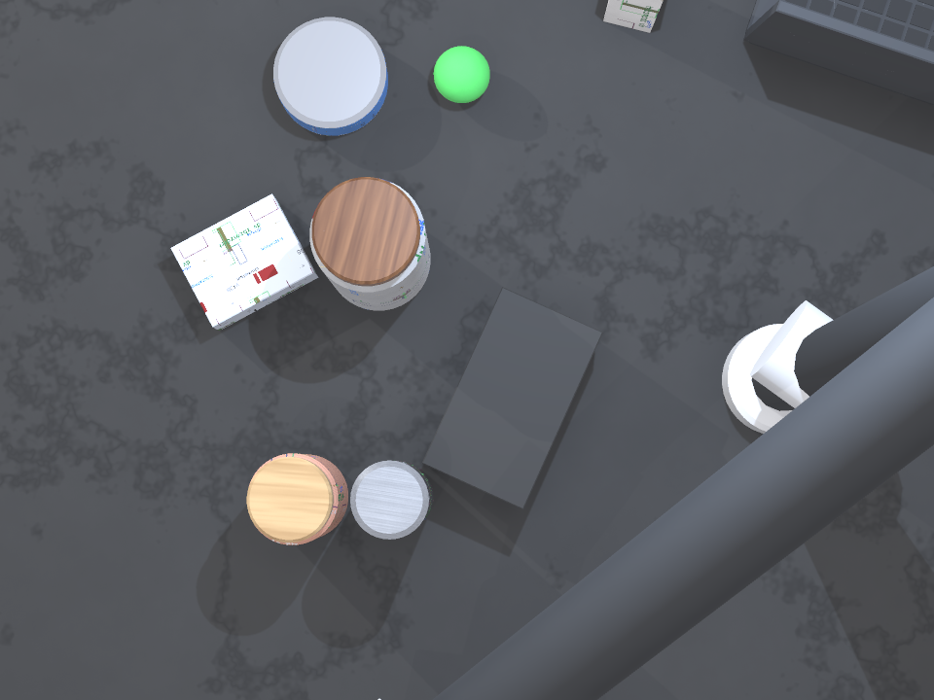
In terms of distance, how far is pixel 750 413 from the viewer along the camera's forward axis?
1151 millimetres

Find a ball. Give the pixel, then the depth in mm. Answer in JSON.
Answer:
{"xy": [461, 74], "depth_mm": 1163}

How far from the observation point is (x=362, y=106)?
1169mm

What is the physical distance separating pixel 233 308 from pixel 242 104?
164 millimetres

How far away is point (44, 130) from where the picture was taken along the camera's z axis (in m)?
1.204

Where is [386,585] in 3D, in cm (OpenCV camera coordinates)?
(-6.0, 17.7, 117.8)

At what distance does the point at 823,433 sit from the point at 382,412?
575mm

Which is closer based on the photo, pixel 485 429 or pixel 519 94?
pixel 485 429

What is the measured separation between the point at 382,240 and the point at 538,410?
0.177m

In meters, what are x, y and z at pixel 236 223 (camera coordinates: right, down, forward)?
(-0.171, -0.095, 1.166)

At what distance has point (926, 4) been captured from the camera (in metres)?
1.197

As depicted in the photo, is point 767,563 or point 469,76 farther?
point 469,76

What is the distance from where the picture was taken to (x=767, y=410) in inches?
45.32

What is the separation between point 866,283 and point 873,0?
0.217 m

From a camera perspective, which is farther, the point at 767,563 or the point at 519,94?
the point at 519,94

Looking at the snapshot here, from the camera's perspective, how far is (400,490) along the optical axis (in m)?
1.049

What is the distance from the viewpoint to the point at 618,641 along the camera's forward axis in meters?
0.700

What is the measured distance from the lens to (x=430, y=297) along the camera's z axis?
3.916 feet
